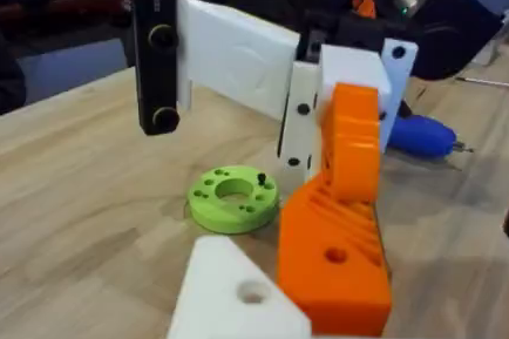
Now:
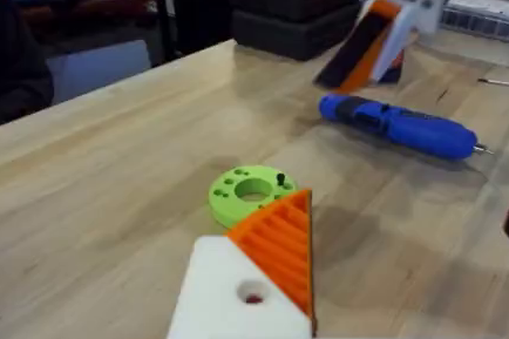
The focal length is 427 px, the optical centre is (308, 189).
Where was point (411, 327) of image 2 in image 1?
[393, 326]
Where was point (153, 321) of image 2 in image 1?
[132, 327]
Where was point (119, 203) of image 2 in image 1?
[95, 206]
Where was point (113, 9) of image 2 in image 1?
[87, 8]
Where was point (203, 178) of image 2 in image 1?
[182, 179]
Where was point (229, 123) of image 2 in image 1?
[208, 123]
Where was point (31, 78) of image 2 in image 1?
[2, 78]
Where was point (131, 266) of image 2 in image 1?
[109, 271]
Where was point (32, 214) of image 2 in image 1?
[3, 218]
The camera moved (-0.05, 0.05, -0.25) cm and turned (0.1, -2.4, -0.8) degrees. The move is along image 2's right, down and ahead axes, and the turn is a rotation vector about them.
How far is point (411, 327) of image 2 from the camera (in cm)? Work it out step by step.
Same point in image 1: (393, 326)
Lens distortion: small
Corrected for the turn = (393, 326) rotated by (-0.1, 2.4, 0.8) degrees = (410, 329)
Disparity in y = 329 - 327 = 2 px, too small to triangulate
Depth ~ 33.3 cm
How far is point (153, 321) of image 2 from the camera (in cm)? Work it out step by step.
Same point in image 1: (132, 327)
Lens distortion: small
Corrected for the turn = (132, 327) rotated by (-0.1, 2.4, 0.8) degrees = (151, 323)
Disparity in x = 151 - 153 = -2 px, too small to triangulate
Depth ~ 32.8 cm
